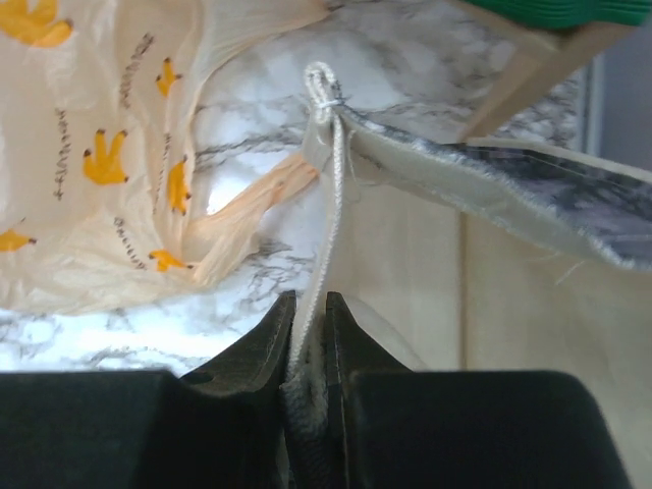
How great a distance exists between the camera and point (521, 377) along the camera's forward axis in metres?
0.033

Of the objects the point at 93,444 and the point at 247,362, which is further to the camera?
the point at 247,362

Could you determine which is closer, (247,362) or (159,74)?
(247,362)

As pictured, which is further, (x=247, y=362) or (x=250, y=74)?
(x=250, y=74)

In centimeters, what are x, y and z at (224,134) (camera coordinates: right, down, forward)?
(-11.4, -12.2, 43.8)

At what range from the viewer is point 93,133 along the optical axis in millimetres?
361

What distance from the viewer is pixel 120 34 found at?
342 millimetres

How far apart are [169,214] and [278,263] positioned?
4.82 inches

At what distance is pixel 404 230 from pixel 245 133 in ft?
0.667

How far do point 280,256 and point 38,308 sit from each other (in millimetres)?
244

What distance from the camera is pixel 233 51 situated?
0.432m

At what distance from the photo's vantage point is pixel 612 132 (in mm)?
433

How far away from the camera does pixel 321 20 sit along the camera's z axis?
1.418 feet

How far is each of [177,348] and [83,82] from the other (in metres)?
0.278

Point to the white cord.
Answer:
(337, 192)

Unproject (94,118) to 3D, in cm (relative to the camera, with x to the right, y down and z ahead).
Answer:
(-20.9, -11.4, 35.2)

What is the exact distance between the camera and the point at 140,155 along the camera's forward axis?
0.393 m

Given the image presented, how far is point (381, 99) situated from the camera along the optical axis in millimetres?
431
